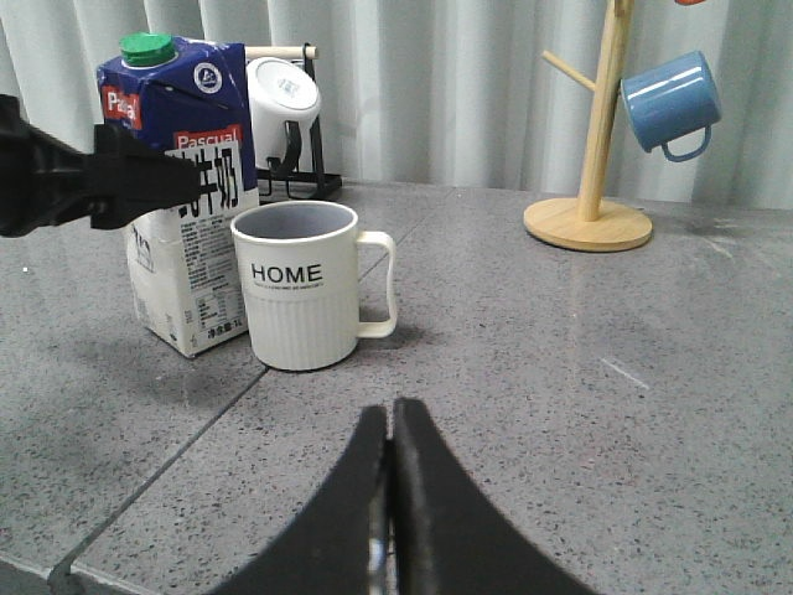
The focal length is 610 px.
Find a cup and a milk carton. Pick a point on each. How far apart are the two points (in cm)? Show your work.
Cup: pixel (295, 247), depth ≈ 36.7 cm
Milk carton: pixel (175, 89), depth ≈ 35.9 cm
Offset in the image plane ≈ 11.4 cm
Depth offset = 36.7 − 35.9 = 0.8 cm
Total distance = √(offset in the image plane² + depth offset²) = √(11.4² + 0.8²) = 11.4 cm
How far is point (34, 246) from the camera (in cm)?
63.9
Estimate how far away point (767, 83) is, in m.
0.674
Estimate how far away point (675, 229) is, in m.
0.631
